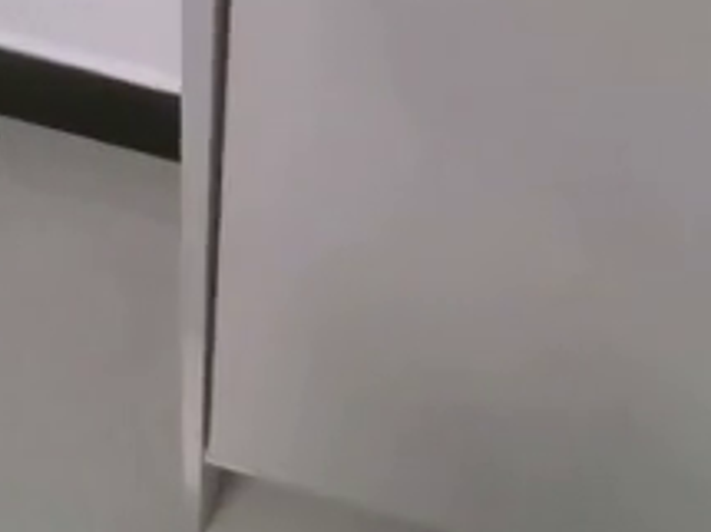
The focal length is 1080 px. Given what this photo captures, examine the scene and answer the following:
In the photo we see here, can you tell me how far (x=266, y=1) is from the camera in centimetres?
29.2

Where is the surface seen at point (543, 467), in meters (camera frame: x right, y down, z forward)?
(0.083, 0.089, 0.495)

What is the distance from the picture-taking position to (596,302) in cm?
38.0

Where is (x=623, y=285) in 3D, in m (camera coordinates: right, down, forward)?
(0.090, 0.006, 0.369)

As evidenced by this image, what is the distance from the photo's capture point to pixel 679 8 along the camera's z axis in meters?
0.268

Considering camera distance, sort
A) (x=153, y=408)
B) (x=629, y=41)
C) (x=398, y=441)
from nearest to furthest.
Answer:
(x=629, y=41) < (x=398, y=441) < (x=153, y=408)

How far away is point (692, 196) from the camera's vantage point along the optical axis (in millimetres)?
325

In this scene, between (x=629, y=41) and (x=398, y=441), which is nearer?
(x=629, y=41)

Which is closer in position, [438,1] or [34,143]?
[438,1]

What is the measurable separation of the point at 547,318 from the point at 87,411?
440 mm

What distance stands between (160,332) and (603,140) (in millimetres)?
519

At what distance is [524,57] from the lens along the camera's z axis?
11.50 inches

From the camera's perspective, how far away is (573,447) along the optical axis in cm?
47.5

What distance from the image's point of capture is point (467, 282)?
15.23 inches

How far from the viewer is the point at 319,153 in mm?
343

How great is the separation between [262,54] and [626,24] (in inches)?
4.07

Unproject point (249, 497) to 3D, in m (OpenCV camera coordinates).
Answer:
(-0.069, 0.146, 0.700)

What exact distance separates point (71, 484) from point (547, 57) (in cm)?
53.5

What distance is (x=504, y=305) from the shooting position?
394 mm

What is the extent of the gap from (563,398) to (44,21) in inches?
19.14

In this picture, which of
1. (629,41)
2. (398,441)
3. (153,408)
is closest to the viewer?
(629,41)

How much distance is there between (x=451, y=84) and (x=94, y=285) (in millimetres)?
530

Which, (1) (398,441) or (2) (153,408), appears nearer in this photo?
(1) (398,441)
